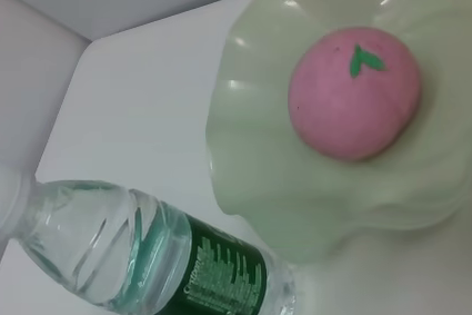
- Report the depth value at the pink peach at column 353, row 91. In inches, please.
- 12.7 inches
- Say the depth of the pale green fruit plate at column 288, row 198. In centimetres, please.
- 35.8 centimetres
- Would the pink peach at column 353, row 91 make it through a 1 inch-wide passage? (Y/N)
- N
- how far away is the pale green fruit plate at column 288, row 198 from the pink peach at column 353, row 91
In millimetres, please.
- 66 millimetres
